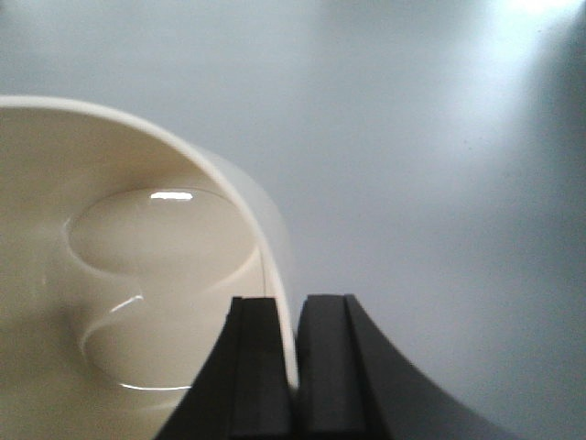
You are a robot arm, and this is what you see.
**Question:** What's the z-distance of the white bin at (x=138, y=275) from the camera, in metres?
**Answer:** Looks like 0.201 m.

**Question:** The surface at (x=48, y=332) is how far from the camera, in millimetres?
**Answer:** Approximately 198 mm.

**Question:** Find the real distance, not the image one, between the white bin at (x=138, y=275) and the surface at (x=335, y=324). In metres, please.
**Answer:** My estimate is 0.125 m.

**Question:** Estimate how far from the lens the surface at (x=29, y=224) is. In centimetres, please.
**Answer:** Close to 18.5 cm.

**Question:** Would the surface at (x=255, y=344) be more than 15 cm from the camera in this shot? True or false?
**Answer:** false

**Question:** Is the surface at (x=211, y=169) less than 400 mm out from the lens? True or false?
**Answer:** true

